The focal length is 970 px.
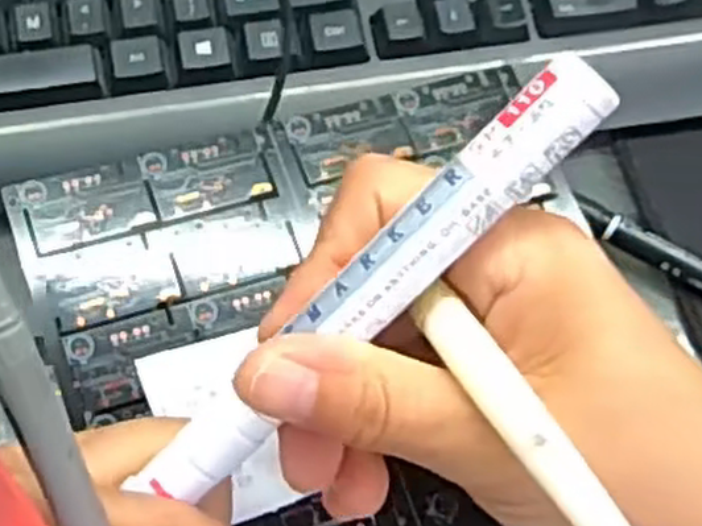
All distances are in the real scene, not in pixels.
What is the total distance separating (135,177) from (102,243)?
0.023m

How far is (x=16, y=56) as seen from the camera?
1.096ft

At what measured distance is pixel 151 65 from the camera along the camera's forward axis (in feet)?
1.128

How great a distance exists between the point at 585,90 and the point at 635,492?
78mm

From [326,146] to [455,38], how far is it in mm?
90

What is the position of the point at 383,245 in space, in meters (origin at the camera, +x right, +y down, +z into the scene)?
(0.006, -0.003, 0.204)

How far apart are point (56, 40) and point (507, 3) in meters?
0.164

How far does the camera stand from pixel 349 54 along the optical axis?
0.360 meters

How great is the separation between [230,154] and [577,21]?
152mm

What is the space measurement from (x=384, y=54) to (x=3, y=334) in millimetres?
227

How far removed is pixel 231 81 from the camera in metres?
0.352

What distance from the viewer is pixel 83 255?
27.1 centimetres

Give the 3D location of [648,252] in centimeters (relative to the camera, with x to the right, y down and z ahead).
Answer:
(10.0, -0.3, 36.3)

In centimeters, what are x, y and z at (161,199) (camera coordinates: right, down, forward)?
(-5.7, -1.9, 28.4)

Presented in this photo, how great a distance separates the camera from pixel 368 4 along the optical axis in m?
0.366

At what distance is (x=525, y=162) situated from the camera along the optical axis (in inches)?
7.77

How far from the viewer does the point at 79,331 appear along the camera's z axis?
0.264m

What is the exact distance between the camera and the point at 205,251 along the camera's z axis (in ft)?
0.927
